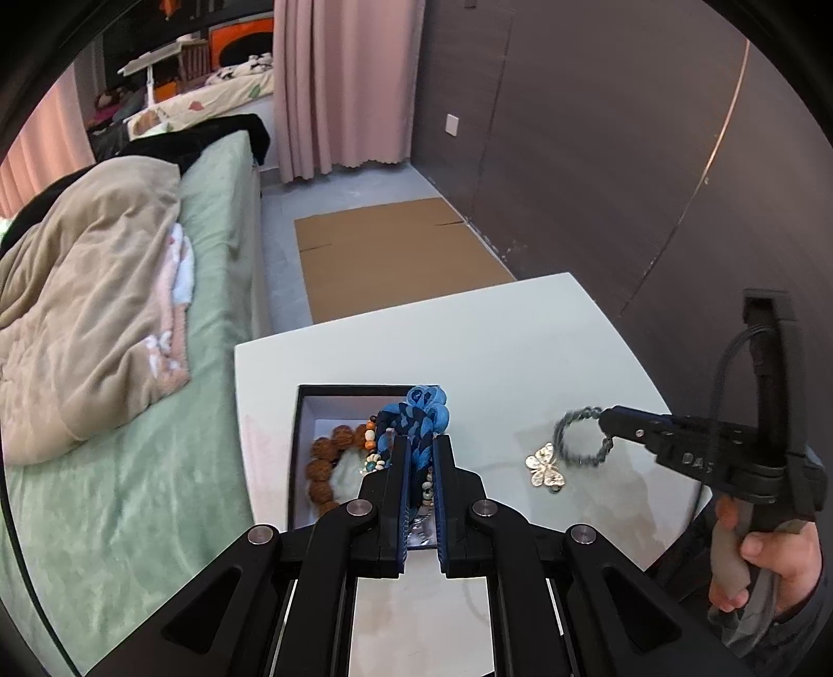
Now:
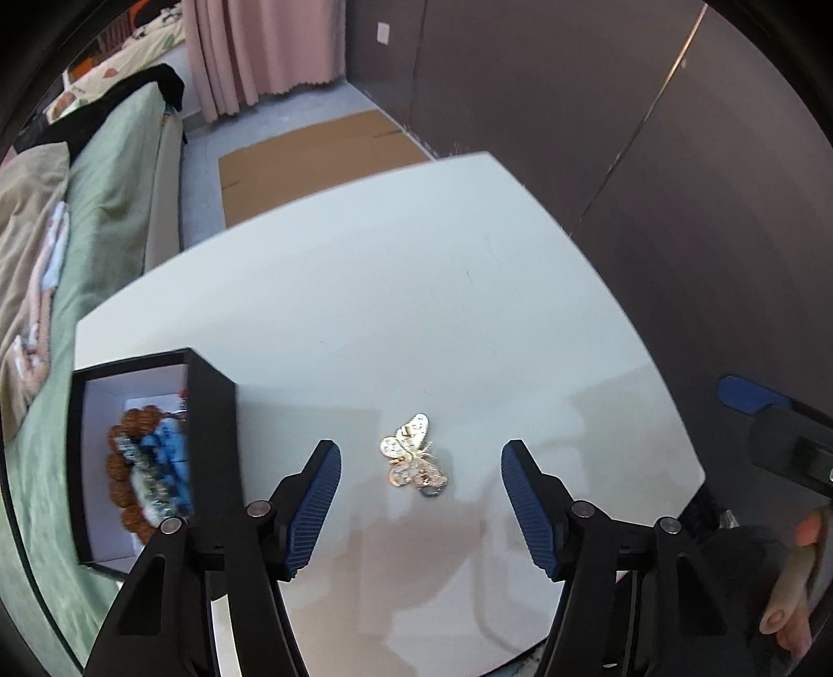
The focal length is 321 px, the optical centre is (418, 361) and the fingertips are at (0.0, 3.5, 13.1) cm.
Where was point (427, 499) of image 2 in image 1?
[553, 492]
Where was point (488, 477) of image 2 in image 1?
[590, 483]
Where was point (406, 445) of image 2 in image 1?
[542, 460]
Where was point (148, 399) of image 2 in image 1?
[339, 422]
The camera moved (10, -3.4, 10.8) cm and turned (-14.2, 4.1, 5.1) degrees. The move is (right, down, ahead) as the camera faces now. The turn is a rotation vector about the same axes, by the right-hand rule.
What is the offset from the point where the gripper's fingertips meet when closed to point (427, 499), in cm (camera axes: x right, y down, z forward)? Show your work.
Match in image 1: (553, 492)
Lens distortion: too large to triangulate
Depth by eye ≈ 16.2 cm
Right of the camera ≈ 0.5 cm
Down from the camera ≈ 7.4 cm
From the fingertips = (right, down, depth) − fingertips = (0.5, 7.4, 16.2) − (0.0, 3.5, 13.1) = (0.5, 3.9, 3.1) cm
Would closing now pinch that exact spot? no
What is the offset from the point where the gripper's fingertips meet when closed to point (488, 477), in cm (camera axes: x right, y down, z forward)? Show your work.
Match in image 1: (590, 483)
Lens distortion: too large to triangulate
Depth by eye ≈ 16.8 cm
Right of the camera ≈ 3.9 cm
Down from the camera ≈ 6.5 cm
From the fingertips = (right, down, depth) − fingertips = (3.9, 6.5, 16.8) − (0.0, 3.5, 13.1) = (3.9, 3.0, 3.7) cm
Would closing now pinch that exact spot? no
